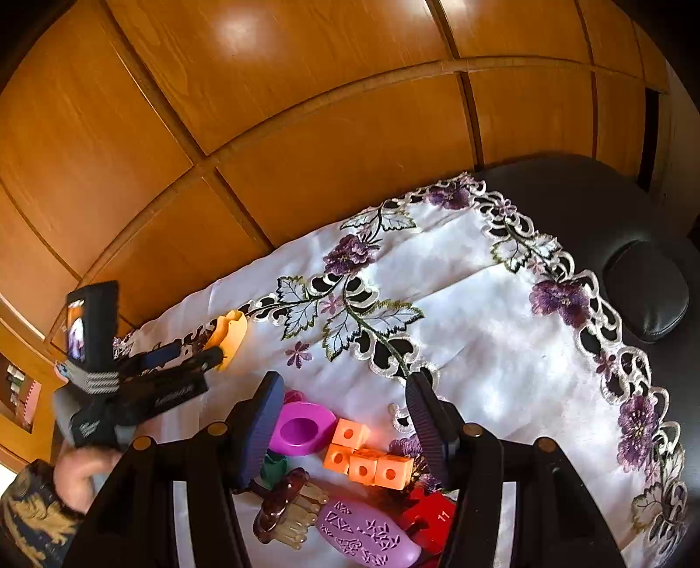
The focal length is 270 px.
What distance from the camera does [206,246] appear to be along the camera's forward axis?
0.39 meters

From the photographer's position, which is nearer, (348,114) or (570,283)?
(570,283)

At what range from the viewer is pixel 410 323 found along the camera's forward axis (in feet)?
0.74

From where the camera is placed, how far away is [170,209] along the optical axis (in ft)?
1.07

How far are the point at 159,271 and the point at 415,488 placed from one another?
492mm

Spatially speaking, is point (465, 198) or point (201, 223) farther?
point (201, 223)

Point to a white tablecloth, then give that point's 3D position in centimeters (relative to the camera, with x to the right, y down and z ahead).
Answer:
(473, 332), at (10.4, 2.2, 19.9)

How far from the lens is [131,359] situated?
20.4cm

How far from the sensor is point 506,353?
17.8cm

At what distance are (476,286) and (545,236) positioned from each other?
11.1 centimetres

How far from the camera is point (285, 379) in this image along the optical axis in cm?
24.1

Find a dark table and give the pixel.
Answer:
(582,206)

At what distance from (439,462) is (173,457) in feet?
0.28

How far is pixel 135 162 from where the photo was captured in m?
0.26

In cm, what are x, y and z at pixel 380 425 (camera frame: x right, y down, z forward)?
(2.7, 9.0, 18.5)

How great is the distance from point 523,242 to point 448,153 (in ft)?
0.70

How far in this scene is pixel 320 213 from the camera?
39.5 cm

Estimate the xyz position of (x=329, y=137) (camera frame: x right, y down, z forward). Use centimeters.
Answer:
(-2.0, -22.5, 31.1)

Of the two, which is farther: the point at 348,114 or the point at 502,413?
the point at 348,114
